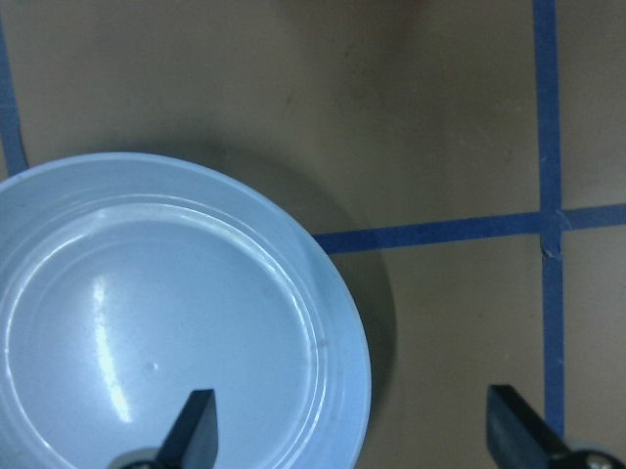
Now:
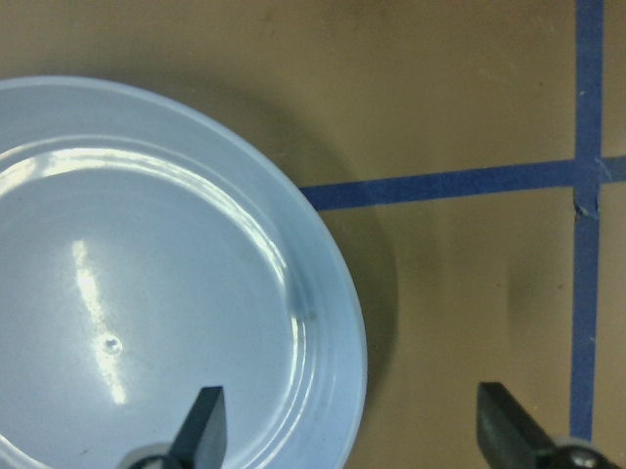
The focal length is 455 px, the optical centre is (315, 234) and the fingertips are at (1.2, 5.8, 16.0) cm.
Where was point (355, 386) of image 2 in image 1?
[361, 403]
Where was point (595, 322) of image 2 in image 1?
[562, 347]
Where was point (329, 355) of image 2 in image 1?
[338, 376]
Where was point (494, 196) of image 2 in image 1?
[474, 242]
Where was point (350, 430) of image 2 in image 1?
[357, 441]
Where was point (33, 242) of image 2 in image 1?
[89, 282]
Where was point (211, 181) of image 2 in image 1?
[241, 230]
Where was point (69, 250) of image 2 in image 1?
[120, 288]
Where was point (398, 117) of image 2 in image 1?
[395, 178]
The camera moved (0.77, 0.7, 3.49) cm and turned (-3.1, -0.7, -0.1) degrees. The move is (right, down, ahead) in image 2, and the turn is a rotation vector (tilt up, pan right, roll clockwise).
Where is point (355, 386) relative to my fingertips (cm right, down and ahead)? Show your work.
In image 1: (361, 403)
Lens distortion: small
Corrected for the turn = (361, 403) rotated by (3.1, 0.7, 0.1) degrees = (365, 376)
Shift in x = 365 − 355 = 10 px
Pixels from centre = 365 − 315 = 50 px
Depth = (focal length × move right − pixels from centre × move ahead) ÷ shift = (455 × 0.77 − 50 × 3.49) ÷ 10 = (350.35 − 174.5) ÷ 10 = 175.85 ÷ 10 = 17.6 cm
Right of the camera = (x − centre x) × depth ÷ focal length = (355 − 315) × 17.6 ÷ 455 = 1.5 cm
Down from the camera = (y − centre y) × depth ÷ focal length = (386 − 234) × 17.6 ÷ 455 = 5.9 cm
From the fingertips = (right, down, depth) − fingertips = (1.5, 5.9, 17.6) − (1.2, 5.8, 16.0) = (0.3, 0.1, 1.6) cm
Between the fingers? no
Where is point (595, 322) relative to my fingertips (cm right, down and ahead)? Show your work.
In image 1: (562, 347)
Lens distortion: small
Corrected for the turn = (562, 347) rotated by (3.1, 0.7, 0.1) degrees = (566, 322)
Shift in x = 566 − 595 = -29 px
Pixels from centre = 566 − 315 = 251 px
Depth = (focal length × move right − pixels from centre × move ahead) ÷ shift = (455 × 0.77 − 251 × 3.49) ÷ (-29) = (350.35 − 875.99) ÷ (-29) = -525.64 ÷ (-29) = 18.1 cm
Right of the camera = (x − centre x) × depth ÷ focal length = (595 − 315) × 18.1 ÷ 455 = 11.1 cm
Down from the camera = (y − centre y) × depth ÷ focal length = (322 − 234) × 18.1 ÷ 455 = 3.5 cm
From the fingertips = (right, down, depth) − fingertips = (11.1, 3.5, 18.1) − (1.2, 5.8, 16.0) = (9.9, -2.3, 2.1) cm
Between the fingers? no
